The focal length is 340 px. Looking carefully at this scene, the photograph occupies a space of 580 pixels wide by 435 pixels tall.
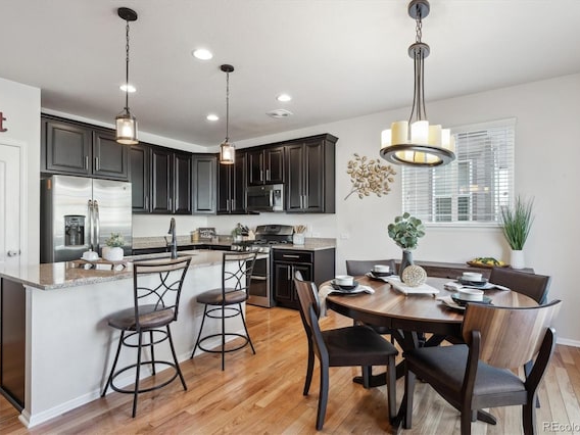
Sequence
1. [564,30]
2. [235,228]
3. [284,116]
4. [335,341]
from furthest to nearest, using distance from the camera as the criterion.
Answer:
[235,228] → [284,116] → [564,30] → [335,341]

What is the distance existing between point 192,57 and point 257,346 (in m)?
2.80

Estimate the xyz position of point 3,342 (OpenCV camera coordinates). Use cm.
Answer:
(-208, 91, 238)

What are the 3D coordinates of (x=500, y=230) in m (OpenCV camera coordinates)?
(2.35, 0.14, 3.81)

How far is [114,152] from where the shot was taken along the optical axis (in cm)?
465

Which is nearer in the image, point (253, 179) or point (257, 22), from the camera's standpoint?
point (257, 22)

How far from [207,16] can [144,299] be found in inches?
86.3

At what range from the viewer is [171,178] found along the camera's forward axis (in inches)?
219

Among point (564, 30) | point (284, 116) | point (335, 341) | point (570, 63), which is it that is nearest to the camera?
point (335, 341)

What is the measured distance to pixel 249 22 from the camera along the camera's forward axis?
8.20 feet

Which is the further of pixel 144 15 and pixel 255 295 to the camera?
pixel 255 295

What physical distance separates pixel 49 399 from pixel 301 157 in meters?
3.95

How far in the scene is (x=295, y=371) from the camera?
9.18 feet

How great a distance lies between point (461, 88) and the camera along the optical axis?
12.5 feet

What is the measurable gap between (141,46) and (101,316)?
220cm

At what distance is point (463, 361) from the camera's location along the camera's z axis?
1.86 meters

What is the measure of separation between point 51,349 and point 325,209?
357cm

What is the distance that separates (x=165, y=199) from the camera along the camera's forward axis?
5474mm

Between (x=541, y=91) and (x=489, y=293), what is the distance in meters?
2.65

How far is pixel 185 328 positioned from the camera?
301 centimetres

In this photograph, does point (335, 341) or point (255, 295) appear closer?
point (335, 341)

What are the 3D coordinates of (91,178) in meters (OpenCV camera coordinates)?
(-2.54, -0.50, 4.24)

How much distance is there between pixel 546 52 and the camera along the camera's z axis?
3.02 metres
